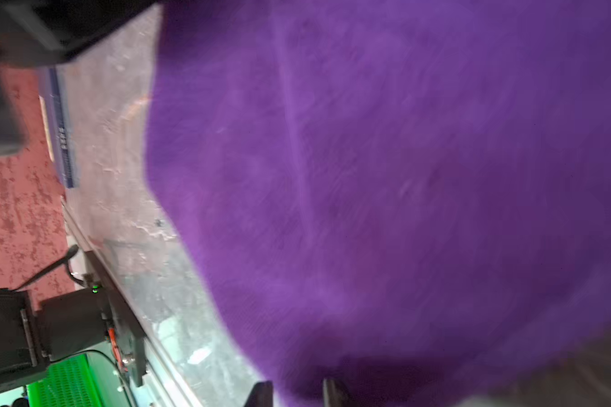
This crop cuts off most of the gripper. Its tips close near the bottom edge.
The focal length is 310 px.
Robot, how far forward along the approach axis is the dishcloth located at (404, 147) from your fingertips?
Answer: 0.3 in.
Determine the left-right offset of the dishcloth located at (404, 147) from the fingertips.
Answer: Right by 1.0 in.
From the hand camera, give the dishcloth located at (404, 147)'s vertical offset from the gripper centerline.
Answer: Up by 2.8 in.
